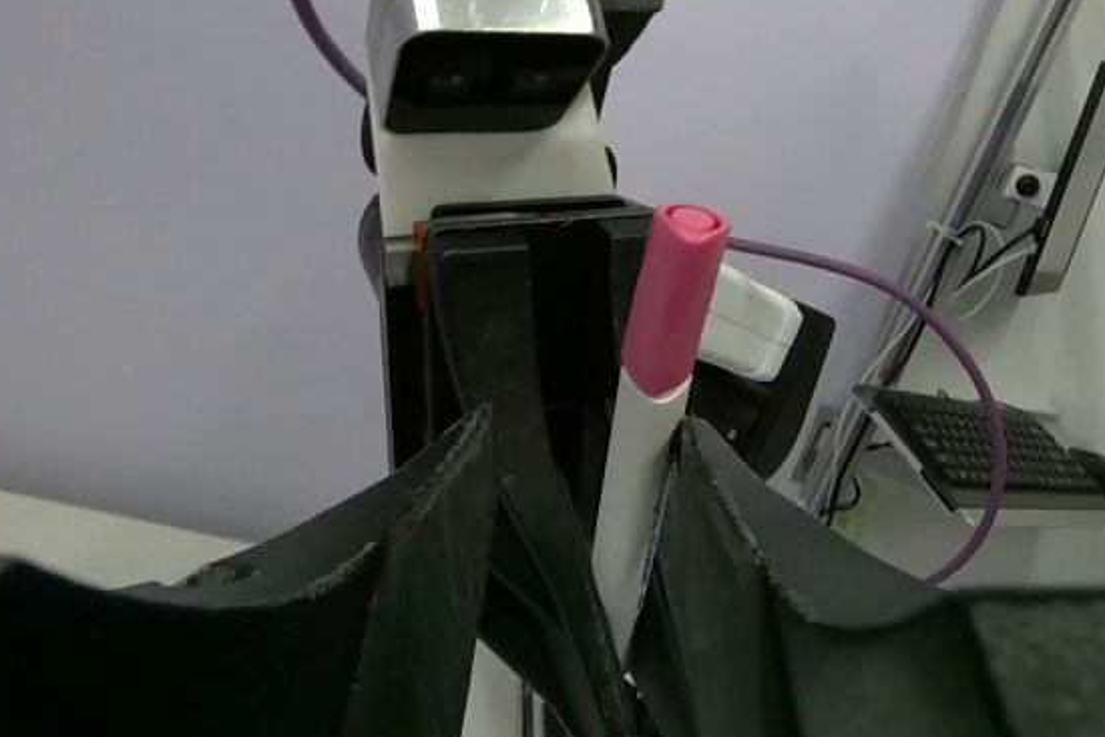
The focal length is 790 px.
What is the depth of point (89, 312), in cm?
78.9
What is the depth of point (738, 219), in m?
0.867
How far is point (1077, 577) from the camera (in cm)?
116.6
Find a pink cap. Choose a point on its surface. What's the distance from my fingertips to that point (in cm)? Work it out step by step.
Where the fingertips would meet: at (586, 432), depth ≈ 14.9 cm
Pink cap: at (686, 233), depth ≈ 11.9 cm
Forward = object depth − fingertip depth = 11.9 − 14.9 = -3.0 cm
Right of the fingertips ≈ 1.6 cm
Down from the fingertips ≈ -3.4 cm
Distance = √(forward² + right² + down²) = √((-3.0)² + 1.6² + (-3.4)²) = 4.8 cm
